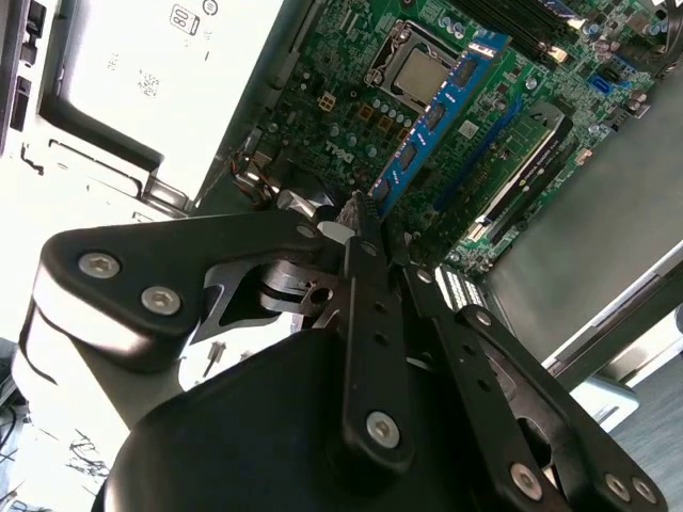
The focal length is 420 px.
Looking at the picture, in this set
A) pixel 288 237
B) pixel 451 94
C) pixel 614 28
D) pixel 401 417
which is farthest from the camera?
pixel 614 28

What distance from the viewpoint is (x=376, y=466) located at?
0.200ft

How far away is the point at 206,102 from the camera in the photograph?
19.9 centimetres

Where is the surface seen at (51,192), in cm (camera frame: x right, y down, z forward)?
(-14.6, -3.0, 21.2)

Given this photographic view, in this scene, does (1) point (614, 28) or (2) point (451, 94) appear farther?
(1) point (614, 28)

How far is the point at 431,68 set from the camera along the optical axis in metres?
0.31

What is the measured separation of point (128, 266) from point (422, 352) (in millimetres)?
68

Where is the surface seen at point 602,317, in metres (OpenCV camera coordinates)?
(0.155, 0.038, 0.248)

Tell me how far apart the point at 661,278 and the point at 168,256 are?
257 mm

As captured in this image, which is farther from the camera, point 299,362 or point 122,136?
point 122,136

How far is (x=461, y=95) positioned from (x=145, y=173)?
6.02 inches

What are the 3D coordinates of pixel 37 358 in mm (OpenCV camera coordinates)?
(-58, 20, 80)

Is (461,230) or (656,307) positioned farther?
(461,230)

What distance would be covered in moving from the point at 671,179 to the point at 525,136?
0.10 metres

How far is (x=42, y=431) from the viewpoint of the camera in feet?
5.70

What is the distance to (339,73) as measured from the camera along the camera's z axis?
1.053 feet

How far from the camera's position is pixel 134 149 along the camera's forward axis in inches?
8.28

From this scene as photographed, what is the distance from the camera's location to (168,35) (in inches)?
7.25

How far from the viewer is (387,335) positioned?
89mm

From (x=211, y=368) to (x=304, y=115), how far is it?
0.977 ft

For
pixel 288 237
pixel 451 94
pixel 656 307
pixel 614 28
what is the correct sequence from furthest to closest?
pixel 614 28 > pixel 656 307 > pixel 451 94 > pixel 288 237

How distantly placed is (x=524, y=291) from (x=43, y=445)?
2158 mm

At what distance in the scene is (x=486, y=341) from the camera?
11.5 cm
